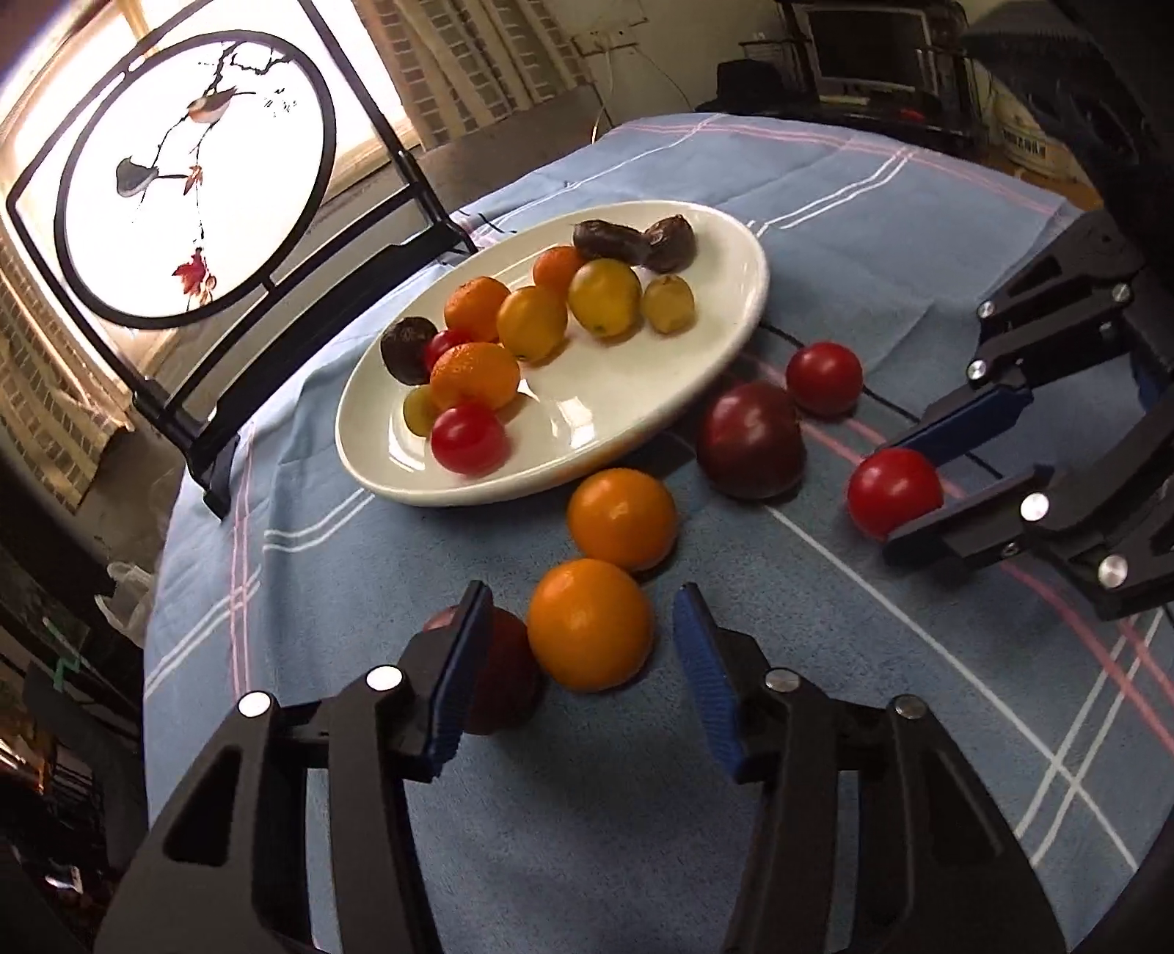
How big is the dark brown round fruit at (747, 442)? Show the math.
Real size ≈ 3.7 cm
Opposite edges: (735, 387), (761, 499)
Size in pixels = √((761 - 735)² + (499 - 387)²) = 115 px
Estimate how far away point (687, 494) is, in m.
0.16
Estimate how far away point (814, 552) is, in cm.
13.2
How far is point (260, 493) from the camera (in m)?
0.29
